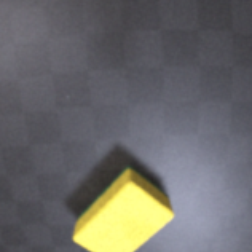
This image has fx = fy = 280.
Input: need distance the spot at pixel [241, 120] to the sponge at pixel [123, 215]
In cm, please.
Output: 15.5cm
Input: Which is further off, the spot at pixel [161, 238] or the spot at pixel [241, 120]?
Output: the spot at pixel [161, 238]
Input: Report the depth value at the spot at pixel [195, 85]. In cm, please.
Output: 25.7cm
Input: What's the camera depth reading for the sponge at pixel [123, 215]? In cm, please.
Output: 25.7cm
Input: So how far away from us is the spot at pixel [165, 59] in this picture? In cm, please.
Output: 25.0cm
